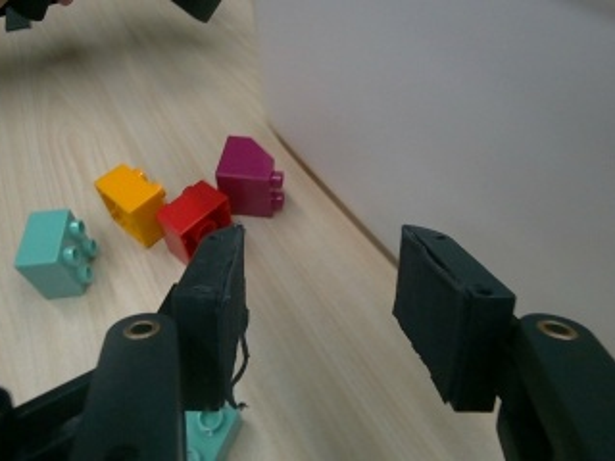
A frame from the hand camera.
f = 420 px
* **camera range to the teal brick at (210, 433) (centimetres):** 15.3
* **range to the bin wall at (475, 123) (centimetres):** 12.6
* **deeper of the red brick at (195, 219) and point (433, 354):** red brick at (195, 219)
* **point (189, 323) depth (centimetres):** 7.1
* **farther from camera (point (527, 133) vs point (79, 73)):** point (79, 73)
